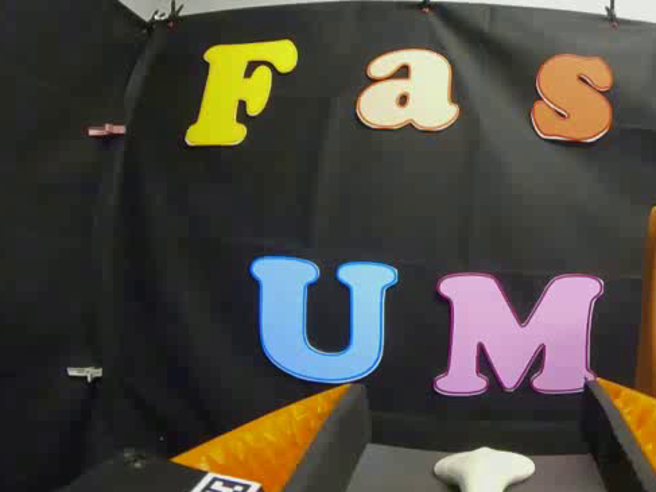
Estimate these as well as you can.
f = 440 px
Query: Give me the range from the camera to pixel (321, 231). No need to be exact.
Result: Roughly 100 centimetres from the viewpoint.
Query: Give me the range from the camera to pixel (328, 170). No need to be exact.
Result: Roughly 101 centimetres from the viewpoint.
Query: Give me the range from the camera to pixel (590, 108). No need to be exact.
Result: Roughly 87 centimetres from the viewpoint.
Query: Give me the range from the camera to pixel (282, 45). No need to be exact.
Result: Roughly 109 centimetres from the viewpoint.
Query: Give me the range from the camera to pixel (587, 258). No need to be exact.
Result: Roughly 83 centimetres from the viewpoint.
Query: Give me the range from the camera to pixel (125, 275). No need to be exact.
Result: Roughly 112 centimetres from the viewpoint.
